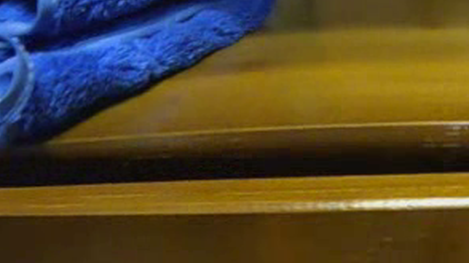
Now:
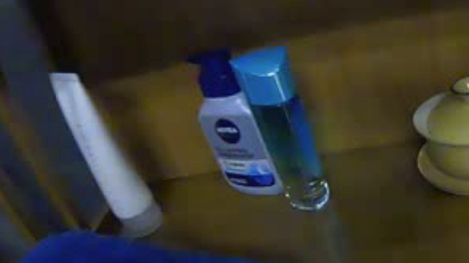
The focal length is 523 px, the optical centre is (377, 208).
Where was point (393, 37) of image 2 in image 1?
out of view
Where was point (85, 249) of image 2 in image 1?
out of view
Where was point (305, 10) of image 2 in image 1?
out of view
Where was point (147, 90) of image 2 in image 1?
out of view
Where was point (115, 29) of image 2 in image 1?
out of view
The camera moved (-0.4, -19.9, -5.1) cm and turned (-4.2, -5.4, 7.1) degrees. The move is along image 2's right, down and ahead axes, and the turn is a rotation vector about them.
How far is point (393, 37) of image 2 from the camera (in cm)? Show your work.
In image 1: out of view, so can't triangulate
Depth ≈ 38.0 cm
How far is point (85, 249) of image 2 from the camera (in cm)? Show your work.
In image 1: out of view, so can't triangulate
Depth ≈ 28.3 cm
